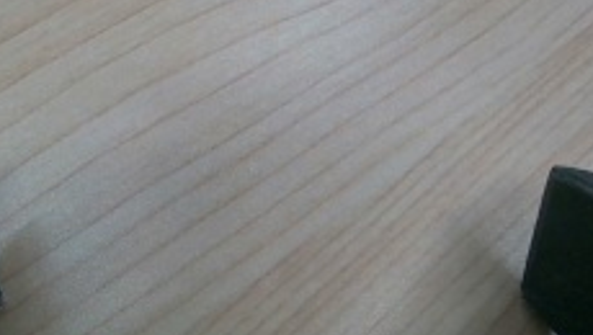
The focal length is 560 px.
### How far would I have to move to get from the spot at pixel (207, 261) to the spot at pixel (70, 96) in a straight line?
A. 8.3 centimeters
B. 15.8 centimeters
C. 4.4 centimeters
C. 4.4 centimeters

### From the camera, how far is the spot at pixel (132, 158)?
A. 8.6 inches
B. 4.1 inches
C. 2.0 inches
B. 4.1 inches

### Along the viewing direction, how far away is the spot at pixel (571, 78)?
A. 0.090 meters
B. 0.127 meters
B. 0.127 meters

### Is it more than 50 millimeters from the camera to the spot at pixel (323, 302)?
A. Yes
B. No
A. Yes

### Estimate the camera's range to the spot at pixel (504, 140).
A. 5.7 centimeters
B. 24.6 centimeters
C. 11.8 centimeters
C. 11.8 centimeters

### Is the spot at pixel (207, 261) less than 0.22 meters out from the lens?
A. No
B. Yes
B. Yes

